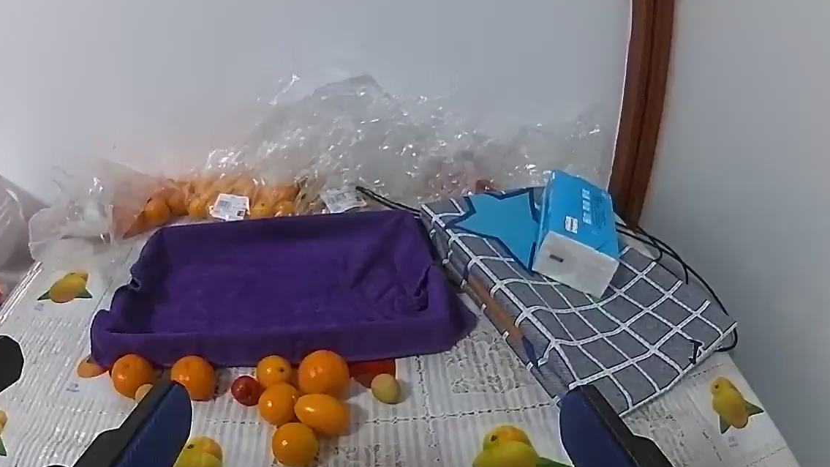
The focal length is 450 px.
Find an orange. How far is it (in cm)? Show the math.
Position in the image: (323, 372)
Opposite edges: (297, 370), (349, 374)
Apparent size = sqrt((349 - 297)^2 + (374 - 370)^2) = 52 px
Physical size: about 4.2 cm
Depth = focal length * physical size / apparent size = 450 * 4.2 / 52 = 36.3 cm
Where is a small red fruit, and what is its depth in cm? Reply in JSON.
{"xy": [246, 389], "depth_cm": 35.9}
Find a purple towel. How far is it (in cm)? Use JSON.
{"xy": [360, 286], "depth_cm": 48.7}
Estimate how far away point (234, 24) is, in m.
0.575
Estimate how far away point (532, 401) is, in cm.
36.0
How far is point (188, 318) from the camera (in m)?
0.451
